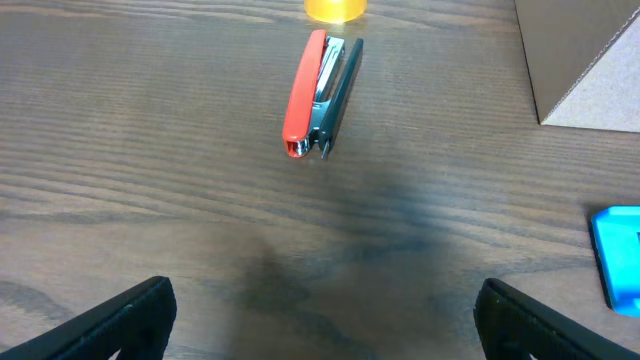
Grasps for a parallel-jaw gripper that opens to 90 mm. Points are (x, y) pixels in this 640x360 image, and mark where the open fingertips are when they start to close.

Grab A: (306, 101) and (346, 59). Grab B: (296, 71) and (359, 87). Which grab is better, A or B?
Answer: B

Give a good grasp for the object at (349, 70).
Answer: [[285, 86], [363, 98]]

